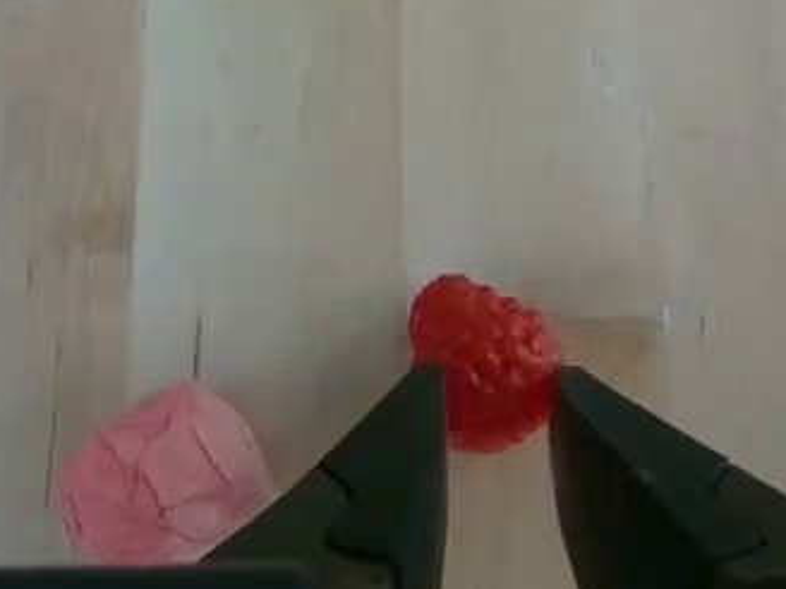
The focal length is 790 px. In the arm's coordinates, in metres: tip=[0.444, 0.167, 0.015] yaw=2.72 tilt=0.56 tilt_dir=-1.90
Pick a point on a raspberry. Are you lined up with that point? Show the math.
Raspberry: pixel (480, 336)
Where the gripper would land: (514, 397)
Error right in the picture ≈ -0.005 m
Error up in the picture ≈ 0.008 m
Picture right, in the arm's axes = (cos(yaw), sin(yaw)) = (cos(2.72), sin(2.72)) = (-0.912, 0.409)
Picture up, in the arm's axes = (-sin(yaw), cos(yaw)) = (-0.409, -0.912)
Move = error right × picture right + error up × picture up = -0.005 × (-0.912, 0.409) + 0.008 × (-0.409, -0.912) = (0.001, -0.009) m
Goal = tip + move = (0.444, 0.167) + (0.001, -0.009) = (0.445, 0.158) m
Distance to move = √(0.001² + (-0.009)²) = 0.009 m
Lined up (within 0.02 m)? 0.009 < 0.02, so yes
